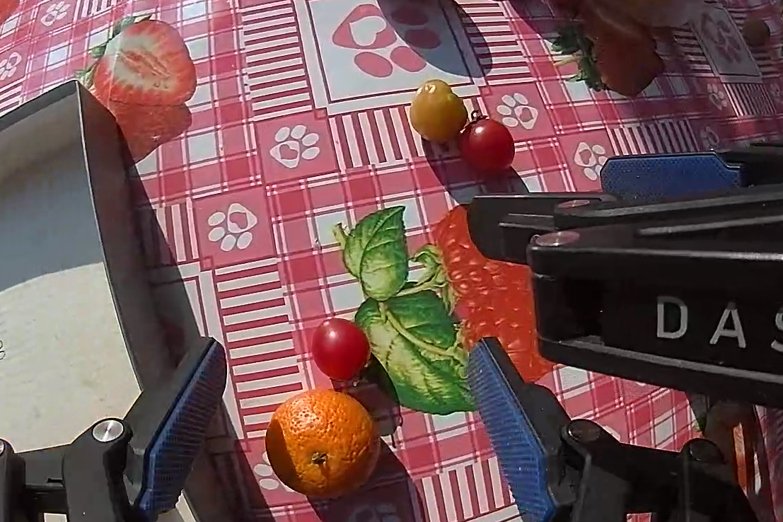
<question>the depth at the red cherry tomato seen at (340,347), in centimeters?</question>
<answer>13.7 centimeters</answer>
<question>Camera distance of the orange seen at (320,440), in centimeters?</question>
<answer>11.7 centimeters</answer>
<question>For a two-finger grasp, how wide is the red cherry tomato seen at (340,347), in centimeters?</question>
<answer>1.9 centimeters</answer>
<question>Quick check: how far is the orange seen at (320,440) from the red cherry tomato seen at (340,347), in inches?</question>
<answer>1.2 inches</answer>
